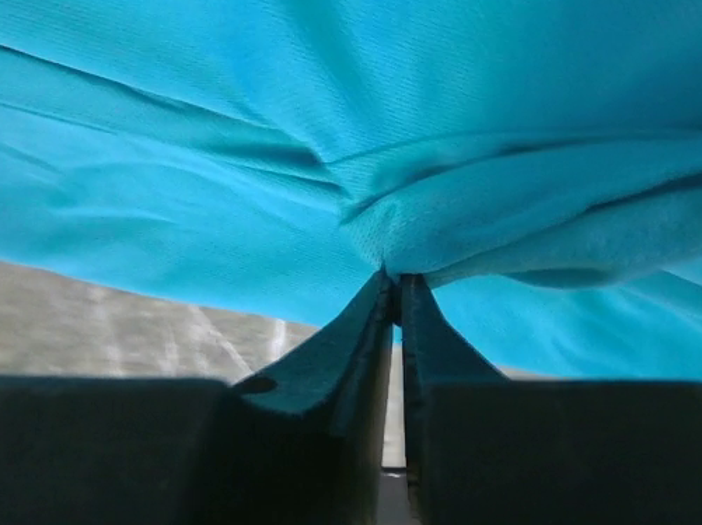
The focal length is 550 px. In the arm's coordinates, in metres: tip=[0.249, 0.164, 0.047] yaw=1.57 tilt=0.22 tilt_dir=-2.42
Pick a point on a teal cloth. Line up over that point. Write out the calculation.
Teal cloth: at (556, 100)
Going straight down, the gripper lands at: (405, 256)
Offset right in the picture ≈ 0.036 m
Offset up in the picture ≈ 0.043 m
Picture right, in the arm's axes = (cos(yaw), sin(yaw)) = (cos(1.57), sin(1.57)) = (0.001, 1.000)
Picture up, in the arm's axes = (-sin(yaw), cos(yaw)) = (-1.000, 0.001)
Move = offset right × picture right + offset up × picture up = 0.036 × (0.001, 1.000) + 0.043 × (-1.000, 0.001) = (-0.043, 0.036) m
New position = tip + move = (0.249, 0.164) + (-0.043, 0.036) = (0.206, 0.200) m
Distance to move = √((-0.043)² + 0.036²) = 0.056 m
Lined up already (within 0.02 m)? 0.056 ≥ 0.02, so no
